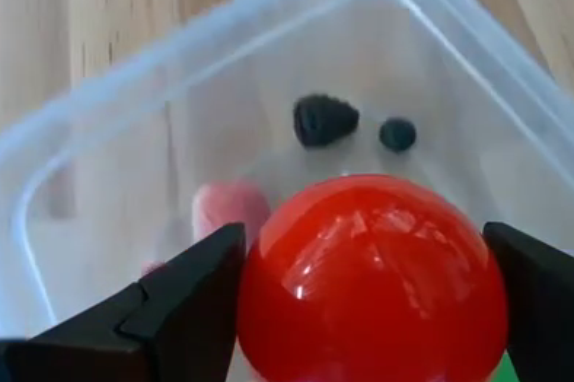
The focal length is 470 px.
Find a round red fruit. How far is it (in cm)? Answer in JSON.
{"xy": [372, 301], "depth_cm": 8.3}
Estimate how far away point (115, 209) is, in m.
0.206
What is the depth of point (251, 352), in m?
0.090
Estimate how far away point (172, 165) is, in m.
0.212
